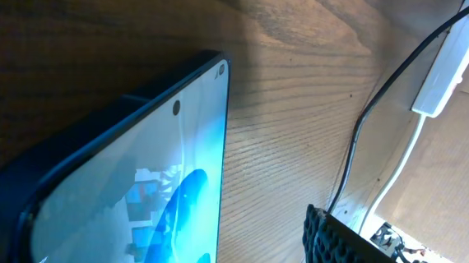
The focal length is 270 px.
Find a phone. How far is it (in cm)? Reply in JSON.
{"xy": [100, 206], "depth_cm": 6.5}
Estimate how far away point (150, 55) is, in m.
0.076
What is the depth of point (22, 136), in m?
0.063
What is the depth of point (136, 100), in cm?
7.2
